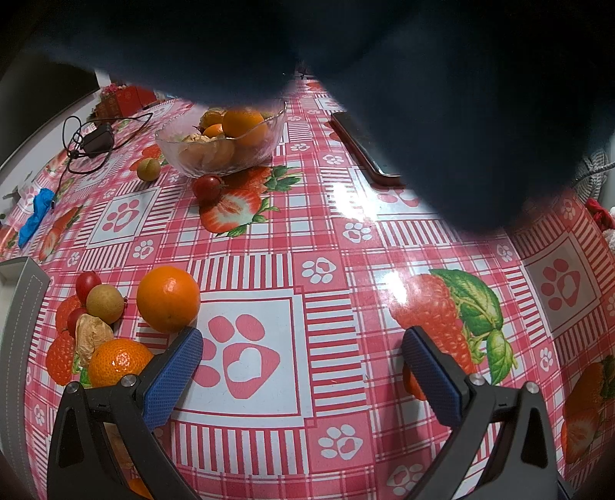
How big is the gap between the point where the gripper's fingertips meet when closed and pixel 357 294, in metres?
0.035

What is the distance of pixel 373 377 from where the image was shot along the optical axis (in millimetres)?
98

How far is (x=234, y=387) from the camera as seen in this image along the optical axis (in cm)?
9.6

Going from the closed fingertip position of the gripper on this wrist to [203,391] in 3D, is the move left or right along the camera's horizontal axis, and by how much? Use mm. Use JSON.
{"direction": "left", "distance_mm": 46}

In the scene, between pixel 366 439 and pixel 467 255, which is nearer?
pixel 366 439

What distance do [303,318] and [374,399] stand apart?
0.176 ft

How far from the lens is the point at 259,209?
0.163 m

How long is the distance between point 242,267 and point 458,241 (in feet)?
0.495

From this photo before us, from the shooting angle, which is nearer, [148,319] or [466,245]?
[148,319]

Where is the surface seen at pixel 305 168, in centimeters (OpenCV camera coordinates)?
(0.3, -8.1, 19.3)

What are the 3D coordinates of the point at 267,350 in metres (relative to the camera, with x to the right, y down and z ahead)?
(-0.016, 0.042, 0.107)

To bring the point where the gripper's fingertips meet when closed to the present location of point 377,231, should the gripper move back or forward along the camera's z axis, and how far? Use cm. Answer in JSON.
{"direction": "forward", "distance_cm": 2.1}

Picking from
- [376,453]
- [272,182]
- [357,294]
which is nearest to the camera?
[376,453]

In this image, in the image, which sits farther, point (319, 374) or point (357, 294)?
point (357, 294)

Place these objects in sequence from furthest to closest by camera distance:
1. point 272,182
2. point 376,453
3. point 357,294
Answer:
point 272,182
point 357,294
point 376,453

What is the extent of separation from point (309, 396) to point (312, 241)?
0.294 feet

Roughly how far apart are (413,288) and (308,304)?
0.062 meters

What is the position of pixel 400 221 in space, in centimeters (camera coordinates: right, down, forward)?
(7.0, -2.9, 15.7)

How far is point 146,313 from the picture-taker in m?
0.091

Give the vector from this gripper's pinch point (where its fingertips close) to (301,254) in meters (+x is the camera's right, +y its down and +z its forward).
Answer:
(0.000, -0.039, 0.010)

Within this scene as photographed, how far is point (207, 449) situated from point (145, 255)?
0.131 m

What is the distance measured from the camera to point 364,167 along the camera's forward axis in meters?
0.197

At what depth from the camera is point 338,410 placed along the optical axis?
9.0cm

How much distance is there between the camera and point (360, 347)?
4.22 inches

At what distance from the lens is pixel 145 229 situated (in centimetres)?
15.7

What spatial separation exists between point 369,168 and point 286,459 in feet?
0.685

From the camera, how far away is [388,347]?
0.107 meters
